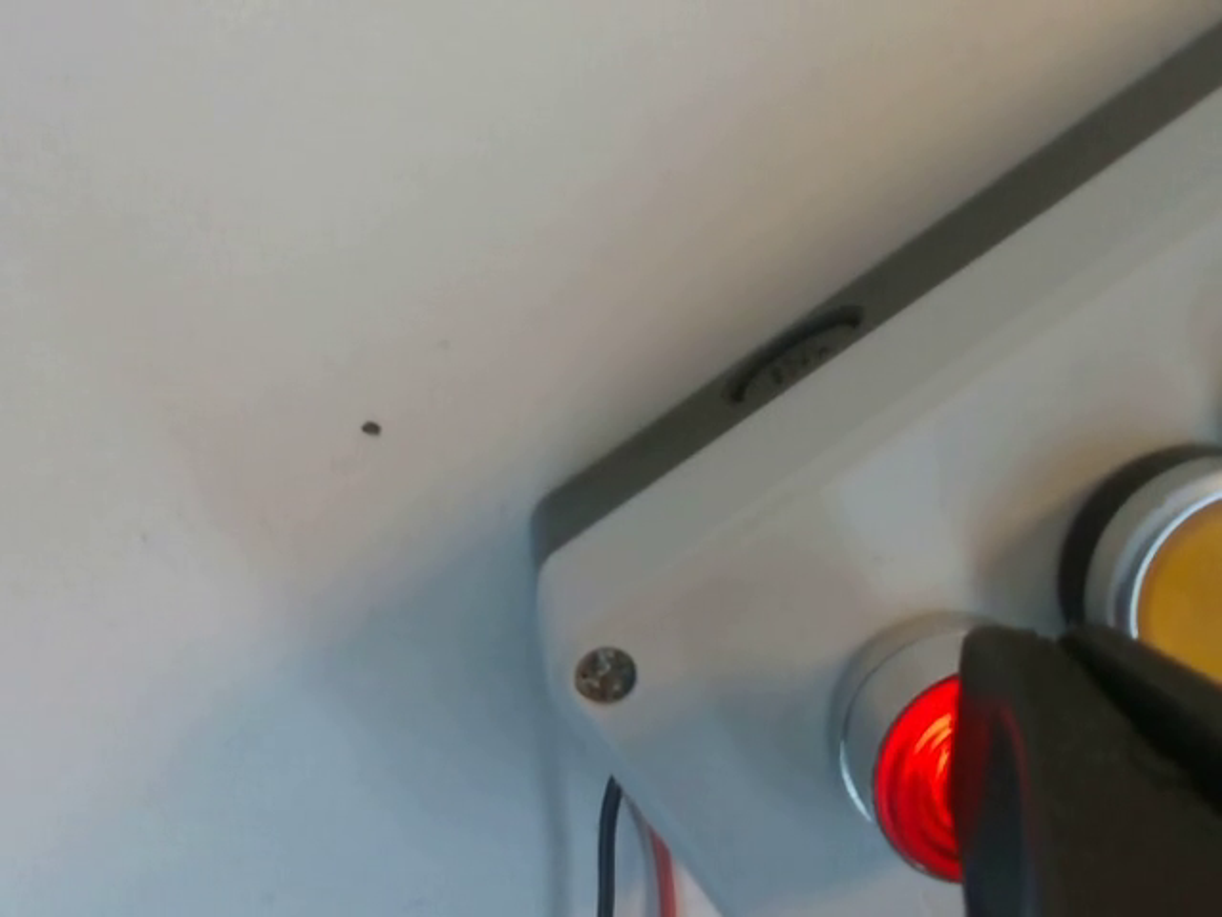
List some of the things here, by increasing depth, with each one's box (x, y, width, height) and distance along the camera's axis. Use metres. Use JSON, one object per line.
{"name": "yellow push button", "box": [1138, 502, 84, 180], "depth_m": 0.121}
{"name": "red illuminated button", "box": [832, 615, 146, 266], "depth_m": 0.122}

